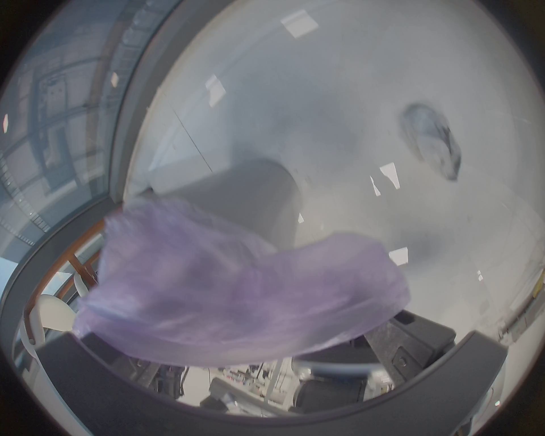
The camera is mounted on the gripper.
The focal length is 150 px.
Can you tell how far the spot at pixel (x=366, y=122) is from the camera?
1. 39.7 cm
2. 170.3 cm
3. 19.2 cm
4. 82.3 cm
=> 3
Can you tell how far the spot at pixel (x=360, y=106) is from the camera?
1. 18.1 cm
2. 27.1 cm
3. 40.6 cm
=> 1
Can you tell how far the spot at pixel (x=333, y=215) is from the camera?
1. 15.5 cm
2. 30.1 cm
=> 2
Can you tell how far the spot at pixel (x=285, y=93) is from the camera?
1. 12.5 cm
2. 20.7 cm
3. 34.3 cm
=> 2
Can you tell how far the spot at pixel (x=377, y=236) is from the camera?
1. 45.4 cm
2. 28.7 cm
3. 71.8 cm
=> 2
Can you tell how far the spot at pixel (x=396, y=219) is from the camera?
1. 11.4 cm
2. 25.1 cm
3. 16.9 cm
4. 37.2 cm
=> 2
